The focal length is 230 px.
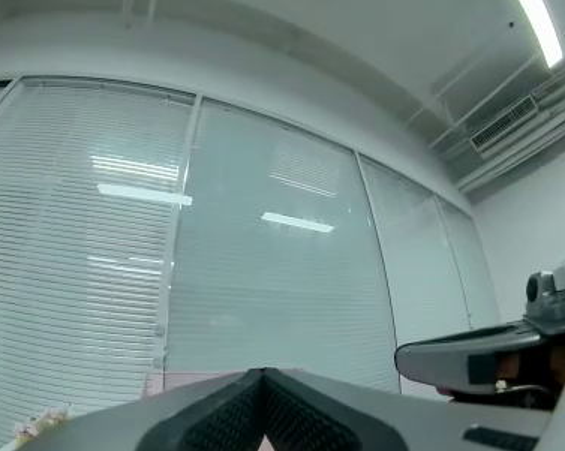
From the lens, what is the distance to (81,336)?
1.505ft

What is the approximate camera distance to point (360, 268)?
1077mm

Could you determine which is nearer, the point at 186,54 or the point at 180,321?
the point at 180,321

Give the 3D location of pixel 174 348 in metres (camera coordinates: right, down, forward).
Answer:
(-0.324, 0.370, 0.575)

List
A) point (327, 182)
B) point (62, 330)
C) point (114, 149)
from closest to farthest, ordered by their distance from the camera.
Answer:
point (62, 330)
point (114, 149)
point (327, 182)

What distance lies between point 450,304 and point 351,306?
1.002m

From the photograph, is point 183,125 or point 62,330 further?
point 183,125

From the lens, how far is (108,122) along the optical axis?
32.39 inches

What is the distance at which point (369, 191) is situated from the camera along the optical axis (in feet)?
4.615

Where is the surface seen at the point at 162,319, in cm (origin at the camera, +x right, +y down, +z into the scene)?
(-36.6, 28.6, 59.6)

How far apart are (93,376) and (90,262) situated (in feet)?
1.155

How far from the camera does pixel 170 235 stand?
729 mm

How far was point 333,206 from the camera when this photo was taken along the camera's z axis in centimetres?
119.0

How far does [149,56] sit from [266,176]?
1116mm

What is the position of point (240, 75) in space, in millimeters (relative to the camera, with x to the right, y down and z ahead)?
(-260, -1018, 1390)

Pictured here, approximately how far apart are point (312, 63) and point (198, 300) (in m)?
2.202

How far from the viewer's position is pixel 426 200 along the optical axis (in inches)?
71.32

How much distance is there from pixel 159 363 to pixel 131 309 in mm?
187

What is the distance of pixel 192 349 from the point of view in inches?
23.51

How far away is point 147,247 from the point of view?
0.675 m

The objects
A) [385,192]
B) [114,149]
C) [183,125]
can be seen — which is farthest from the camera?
[385,192]

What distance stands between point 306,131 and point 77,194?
1249 millimetres

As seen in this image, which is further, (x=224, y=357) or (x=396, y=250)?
(x=396, y=250)
